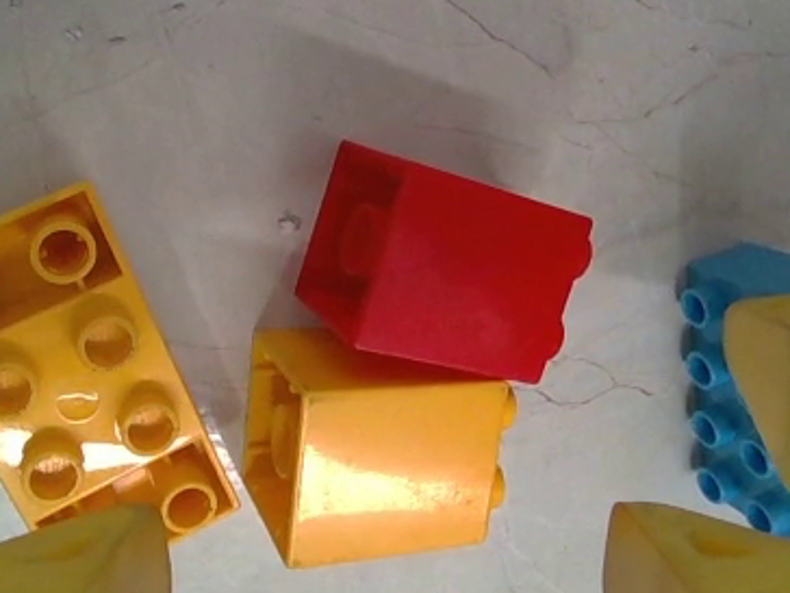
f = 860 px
is the square yellow lego near (x=380, y=463) within 0.5 in of the gripper axis? (Y/N)
N
The red lego near (x=446, y=261): which way does the long yellow lego near (x=55, y=357) have to move to get there, right or left?
right
The long yellow lego near (x=55, y=357) remains still. In the picture, must the red lego near (x=446, y=261) travel down or up to get to it?
down
